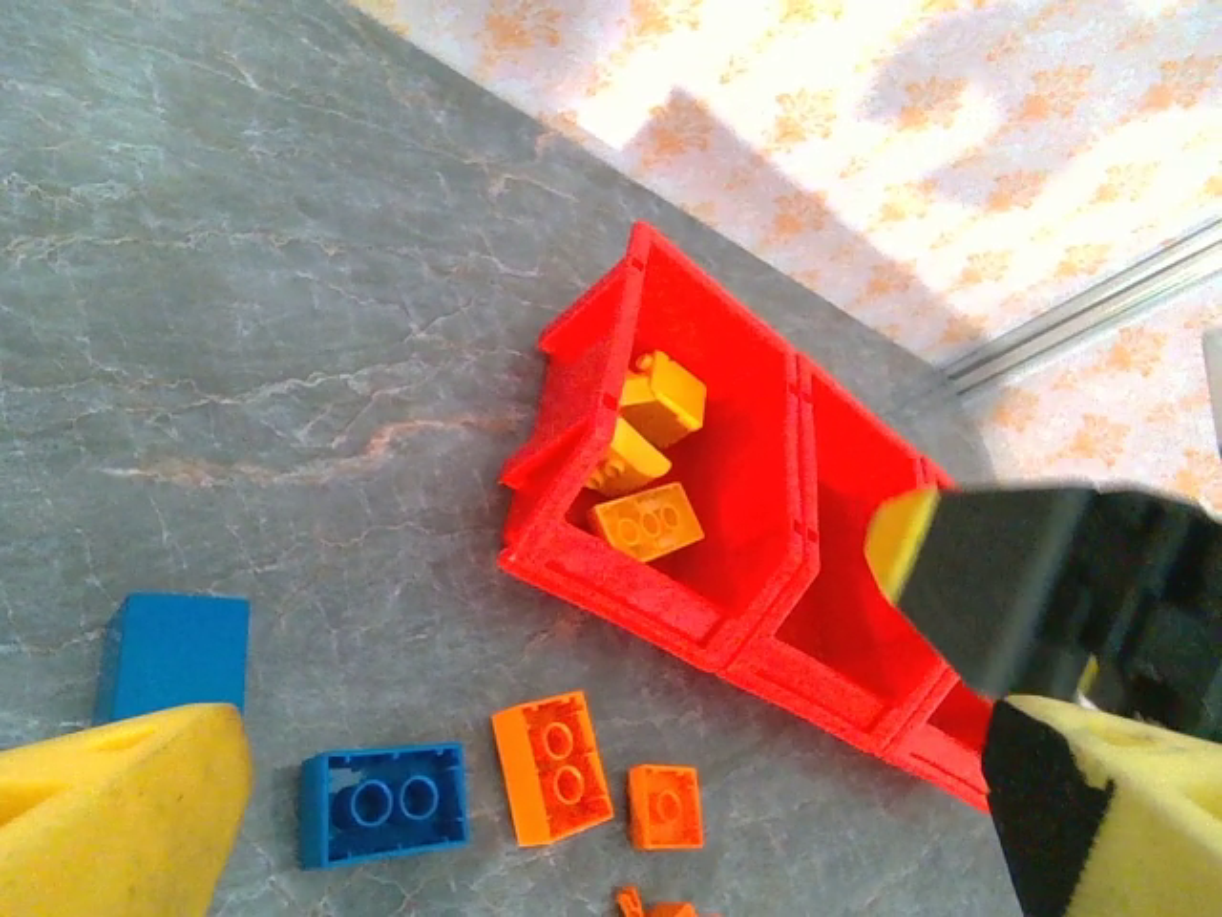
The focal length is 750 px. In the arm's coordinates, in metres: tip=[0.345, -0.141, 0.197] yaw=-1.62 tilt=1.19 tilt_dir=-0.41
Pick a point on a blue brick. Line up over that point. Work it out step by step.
Blue brick: pixel (382, 805)
Going straight down, the gripper lands at: (183, 864)
Offset right in the picture ≈ 0.048 m
Offset up in the picture ≈ 0.018 m
Picture right, in the arm's axes = (cos(yaw), sin(yaw)) = (cos(-1.62), sin(-1.62)) = (-0.049, -0.999)
Picture up, in the arm's axes = (-sin(yaw), cos(yaw)) = (0.999, -0.049)
Move = offset right × picture right + offset up × picture up = 0.048 × (-0.049, -0.999) + 0.018 × (0.999, -0.049) = (0.016, -0.049) m
Target = tip + move = (0.345, -0.141) + (0.016, -0.049) = (0.361, -0.190) m
Length of the move = √(0.016² + (-0.049)²) = 0.052 m
Lined up already (within 0.02 m)? 0.052 ≥ 0.02, so no
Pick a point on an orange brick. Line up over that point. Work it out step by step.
Orange brick: pixel (556, 767)
Going straight down, the gripper lands at: (183, 864)
Offset right in the picture ≈ 0.116 m
Offset up in the picture ≈ 0.040 m
Picture right, in the arm's axes = (cos(yaw), sin(yaw)) = (cos(-1.62), sin(-1.62)) = (-0.049, -0.999)
Picture up, in the arm's axes = (-sin(yaw), cos(yaw)) = (0.999, -0.049)
Move = offset right × picture right + offset up × picture up = 0.116 × (-0.049, -0.999) + 0.040 × (0.999, -0.049) = (0.034, -0.118) m
Target = tip + move = (0.345, -0.141) + (0.034, -0.118) = (0.379, -0.259) m
Length of the move = √(0.034² + (-0.118)²) = 0.123 m
Lined up already (within 0.02 m)? 0.123 ≥ 0.02, so no
